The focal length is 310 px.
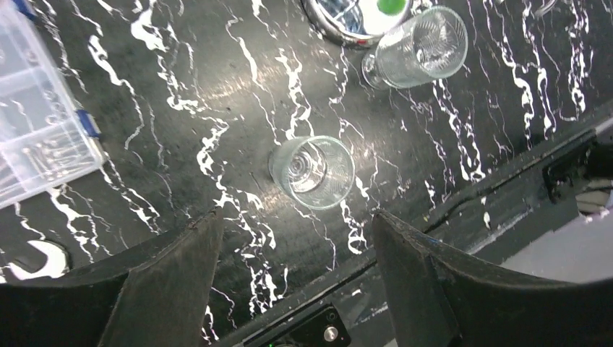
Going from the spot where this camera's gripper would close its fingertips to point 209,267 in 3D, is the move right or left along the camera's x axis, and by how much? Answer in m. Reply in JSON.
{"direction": "left", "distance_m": 0.036}

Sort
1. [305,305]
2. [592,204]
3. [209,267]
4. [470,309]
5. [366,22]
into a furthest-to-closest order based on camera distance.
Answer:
[592,204], [305,305], [366,22], [209,267], [470,309]

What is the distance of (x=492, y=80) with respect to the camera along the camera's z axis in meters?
0.46

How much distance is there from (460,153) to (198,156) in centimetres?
37.0

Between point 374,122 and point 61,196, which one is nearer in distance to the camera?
point 61,196

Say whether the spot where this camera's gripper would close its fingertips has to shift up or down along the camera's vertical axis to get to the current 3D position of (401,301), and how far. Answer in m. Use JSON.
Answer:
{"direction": "down", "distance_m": 0.026}

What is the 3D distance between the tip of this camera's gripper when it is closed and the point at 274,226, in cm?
25.1

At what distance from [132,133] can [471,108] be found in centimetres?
45.5

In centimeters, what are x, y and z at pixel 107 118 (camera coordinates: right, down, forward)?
(-20.6, -6.2, 33.0)

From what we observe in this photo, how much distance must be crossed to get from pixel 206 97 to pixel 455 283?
33.8 centimetres

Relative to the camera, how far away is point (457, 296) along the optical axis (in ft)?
0.23

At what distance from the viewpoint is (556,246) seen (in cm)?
54.0

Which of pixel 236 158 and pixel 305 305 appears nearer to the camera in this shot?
pixel 236 158

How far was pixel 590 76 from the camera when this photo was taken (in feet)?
1.70

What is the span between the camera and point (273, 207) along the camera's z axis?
1.285ft

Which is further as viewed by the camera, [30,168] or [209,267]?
[30,168]

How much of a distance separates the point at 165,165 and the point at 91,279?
308mm

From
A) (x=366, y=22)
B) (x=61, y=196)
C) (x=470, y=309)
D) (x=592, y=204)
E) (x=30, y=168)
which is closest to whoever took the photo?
(x=470, y=309)

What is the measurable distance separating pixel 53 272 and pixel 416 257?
0.38 m

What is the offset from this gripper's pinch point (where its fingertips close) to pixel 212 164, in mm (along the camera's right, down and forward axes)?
(-100, -32, 216)

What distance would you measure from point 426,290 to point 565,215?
2.032 feet

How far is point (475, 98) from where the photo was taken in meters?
0.46

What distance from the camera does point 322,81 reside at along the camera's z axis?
1.284 feet

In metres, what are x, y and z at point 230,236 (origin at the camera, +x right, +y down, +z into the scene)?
(-0.086, 0.072, 0.380)

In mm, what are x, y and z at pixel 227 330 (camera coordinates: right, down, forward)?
(-93, 195, 392)

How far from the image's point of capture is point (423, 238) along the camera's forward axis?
105mm

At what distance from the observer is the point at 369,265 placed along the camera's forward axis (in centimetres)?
44.2
